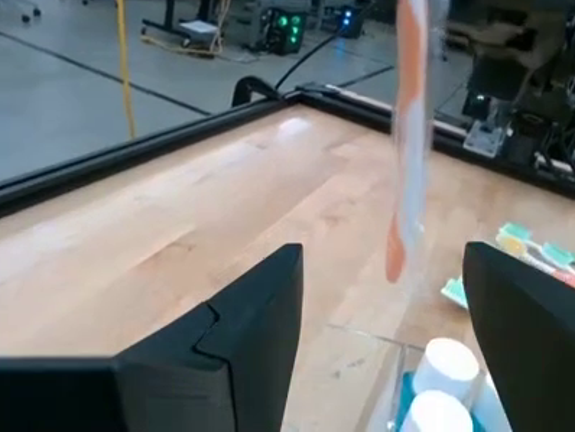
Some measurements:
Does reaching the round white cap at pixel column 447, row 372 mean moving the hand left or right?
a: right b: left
a
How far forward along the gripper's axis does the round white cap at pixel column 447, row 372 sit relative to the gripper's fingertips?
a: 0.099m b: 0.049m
b
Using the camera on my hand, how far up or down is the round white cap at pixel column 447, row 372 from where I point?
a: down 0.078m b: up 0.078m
a
